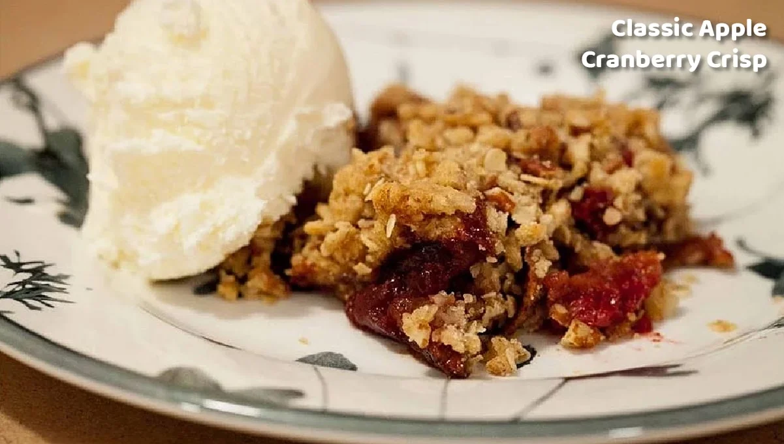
The cooked cranberry located at [606, 289] has a depth from the camera of 0.257 metres.
From one end to the other, the cooked cranberry located at [606, 289] is roughly 0.024 metres.
